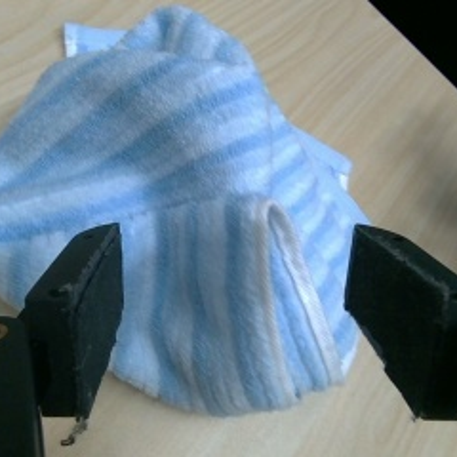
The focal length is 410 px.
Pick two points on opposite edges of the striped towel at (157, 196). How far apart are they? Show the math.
Physical size ≈ 18.5 cm
Opposite edges: (25, 105), (354, 332)
Size in the image = sqrt((354 - 25)^2 + (332 - 105)^2) = 400 px
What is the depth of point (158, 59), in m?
0.15
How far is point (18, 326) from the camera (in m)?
0.07
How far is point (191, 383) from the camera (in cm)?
16.2
